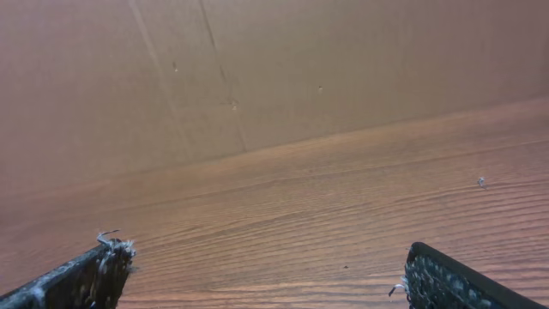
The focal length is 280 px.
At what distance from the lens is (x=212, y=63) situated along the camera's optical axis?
58.8 centimetres

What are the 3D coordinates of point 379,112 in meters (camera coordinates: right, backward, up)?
(0.231, -0.596, 0.086)

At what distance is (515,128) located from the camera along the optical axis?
1.514ft

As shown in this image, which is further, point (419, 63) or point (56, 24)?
point (56, 24)

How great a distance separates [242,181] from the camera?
540 mm

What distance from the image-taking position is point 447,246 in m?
0.296

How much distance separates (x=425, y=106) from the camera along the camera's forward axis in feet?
1.905

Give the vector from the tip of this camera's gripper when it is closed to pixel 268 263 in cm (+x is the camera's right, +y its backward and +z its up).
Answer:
(-0.4, -24.4, -10.0)

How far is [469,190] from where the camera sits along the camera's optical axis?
1.186 feet

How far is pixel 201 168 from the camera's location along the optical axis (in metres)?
0.647

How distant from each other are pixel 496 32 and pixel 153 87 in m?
0.697

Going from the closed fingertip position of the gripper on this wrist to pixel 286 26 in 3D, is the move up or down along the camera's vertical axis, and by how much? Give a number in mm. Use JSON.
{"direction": "up", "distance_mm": 283}

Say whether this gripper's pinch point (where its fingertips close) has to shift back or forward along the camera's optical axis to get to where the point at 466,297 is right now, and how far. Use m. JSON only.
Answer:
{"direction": "back", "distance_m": 0.027}

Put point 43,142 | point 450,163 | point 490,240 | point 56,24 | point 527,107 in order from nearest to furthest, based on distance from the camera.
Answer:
point 490,240
point 450,163
point 527,107
point 56,24
point 43,142

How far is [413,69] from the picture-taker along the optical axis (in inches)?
21.75

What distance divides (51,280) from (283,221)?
0.352m

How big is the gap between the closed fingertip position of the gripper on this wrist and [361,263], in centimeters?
24.9

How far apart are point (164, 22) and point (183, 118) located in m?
0.203

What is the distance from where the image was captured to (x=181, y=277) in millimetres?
356

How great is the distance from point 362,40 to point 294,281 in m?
0.454

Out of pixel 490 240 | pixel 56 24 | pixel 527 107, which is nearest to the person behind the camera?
pixel 490 240

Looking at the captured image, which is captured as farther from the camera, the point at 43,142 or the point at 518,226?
the point at 43,142

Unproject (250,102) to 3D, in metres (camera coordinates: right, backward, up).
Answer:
(-0.047, -0.617, 0.112)

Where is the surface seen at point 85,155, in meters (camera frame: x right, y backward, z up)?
(-0.490, -0.724, -0.007)

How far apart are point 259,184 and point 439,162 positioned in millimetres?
299

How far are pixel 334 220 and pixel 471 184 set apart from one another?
7.39 inches
